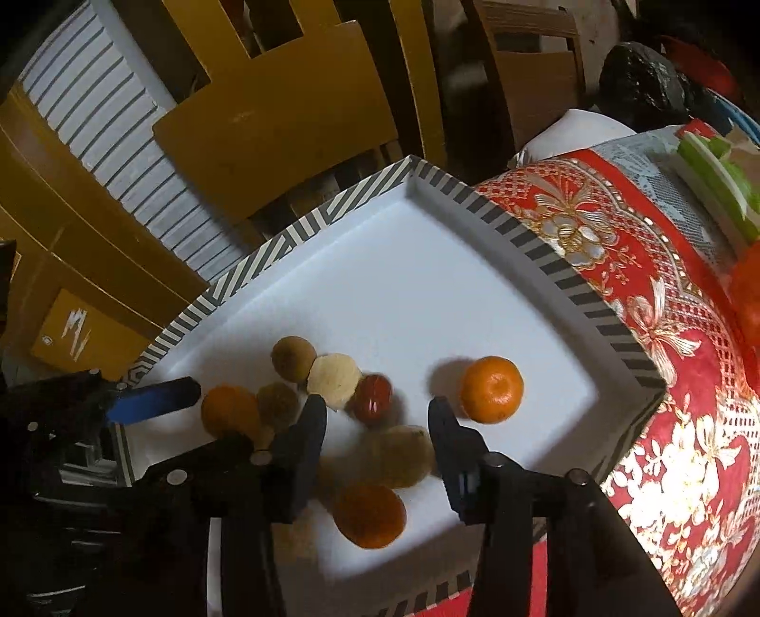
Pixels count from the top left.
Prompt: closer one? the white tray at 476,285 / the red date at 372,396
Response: That's the red date.

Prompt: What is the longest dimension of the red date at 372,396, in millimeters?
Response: Maybe 26 mm.

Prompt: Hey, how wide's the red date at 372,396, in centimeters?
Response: I'd estimate 1.9 cm.

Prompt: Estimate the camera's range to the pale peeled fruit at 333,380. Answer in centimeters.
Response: 15.3 cm from the camera.

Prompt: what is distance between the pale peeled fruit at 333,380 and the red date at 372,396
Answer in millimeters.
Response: I get 24 mm.

